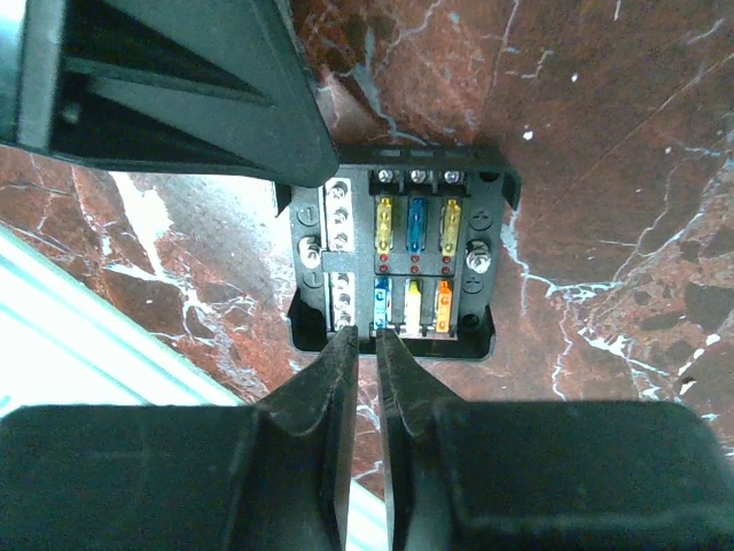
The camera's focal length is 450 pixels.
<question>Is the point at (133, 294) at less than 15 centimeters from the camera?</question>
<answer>No</answer>
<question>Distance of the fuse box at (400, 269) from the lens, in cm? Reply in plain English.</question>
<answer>Roughly 18.1 centimeters.</answer>
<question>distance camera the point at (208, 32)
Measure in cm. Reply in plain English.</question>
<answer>Roughly 9.9 centimeters from the viewpoint.</answer>
